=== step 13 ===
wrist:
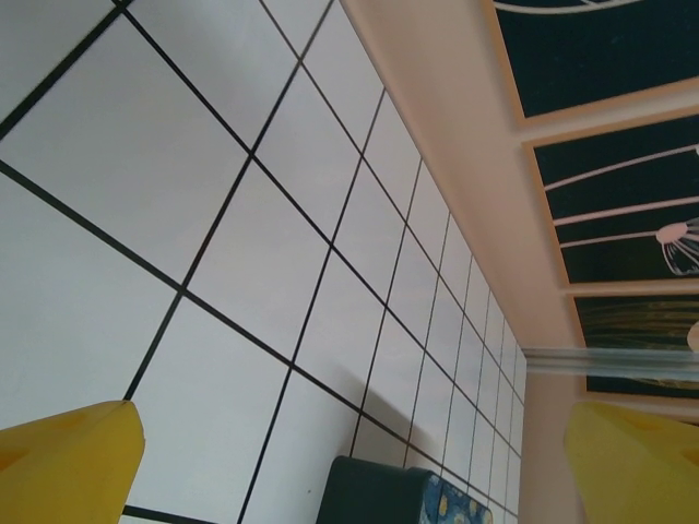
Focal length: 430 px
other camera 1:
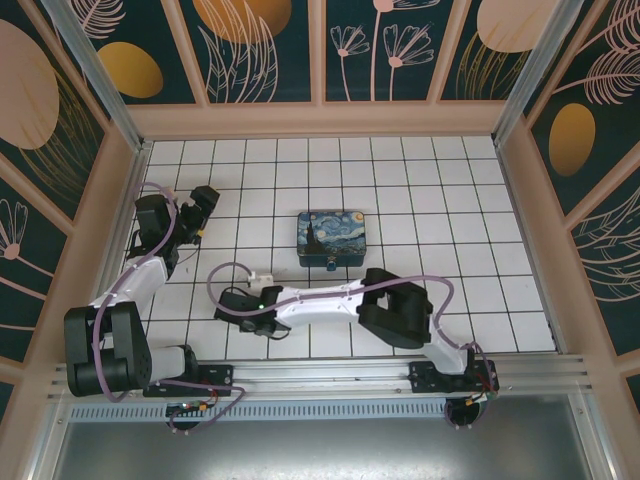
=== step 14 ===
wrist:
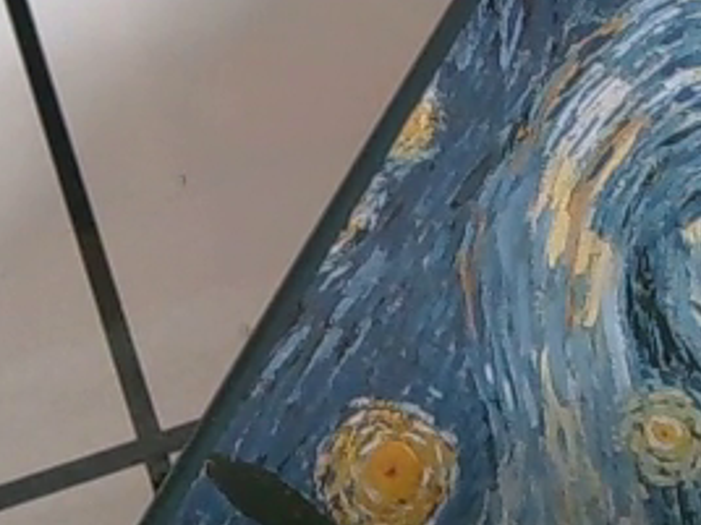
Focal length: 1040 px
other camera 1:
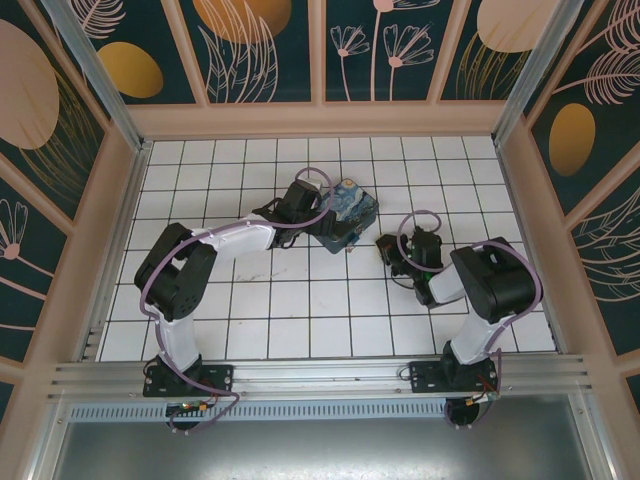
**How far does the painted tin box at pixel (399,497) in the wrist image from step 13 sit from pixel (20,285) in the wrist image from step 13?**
Roughly 9.6 inches in a straight line.

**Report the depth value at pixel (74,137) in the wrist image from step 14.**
Maybe 7.2 inches.

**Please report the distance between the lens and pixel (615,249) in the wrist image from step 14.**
The camera is 4.0 inches from pixel (615,249) in the wrist image from step 14.

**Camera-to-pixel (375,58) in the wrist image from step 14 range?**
Roughly 7.6 inches from the viewpoint.

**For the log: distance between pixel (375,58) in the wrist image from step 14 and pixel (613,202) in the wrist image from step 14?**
Looks like 3.9 inches.

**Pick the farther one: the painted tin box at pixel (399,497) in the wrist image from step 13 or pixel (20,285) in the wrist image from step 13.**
It would be the painted tin box at pixel (399,497) in the wrist image from step 13.

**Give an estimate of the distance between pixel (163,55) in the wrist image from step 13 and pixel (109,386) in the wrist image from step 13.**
Around 6.6 inches, point to point.

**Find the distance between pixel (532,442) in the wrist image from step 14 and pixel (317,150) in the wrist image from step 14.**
It comes to 4.0 inches.

